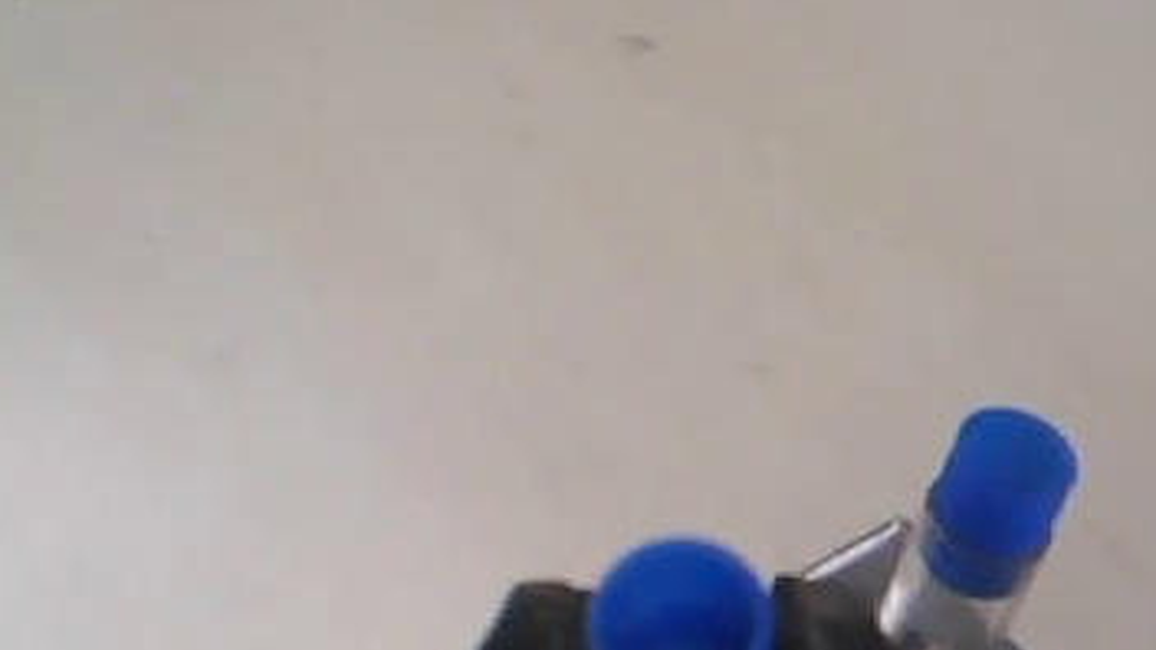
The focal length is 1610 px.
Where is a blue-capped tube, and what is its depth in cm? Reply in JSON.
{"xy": [1006, 480], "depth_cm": 14.9}
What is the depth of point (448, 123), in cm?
35.4
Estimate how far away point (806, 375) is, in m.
0.311
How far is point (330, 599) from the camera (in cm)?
27.0
